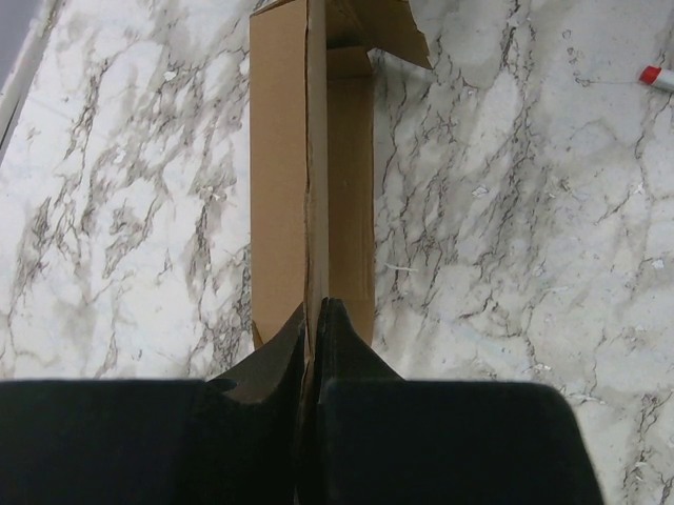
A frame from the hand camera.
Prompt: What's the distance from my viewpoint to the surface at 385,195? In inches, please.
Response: 12.3 in

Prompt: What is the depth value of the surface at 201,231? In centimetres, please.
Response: 35.2 cm

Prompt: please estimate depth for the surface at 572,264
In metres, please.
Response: 0.281 m

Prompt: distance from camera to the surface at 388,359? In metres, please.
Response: 0.313 m

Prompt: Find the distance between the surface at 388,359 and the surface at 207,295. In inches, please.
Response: 6.3 in

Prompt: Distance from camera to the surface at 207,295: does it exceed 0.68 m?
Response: No

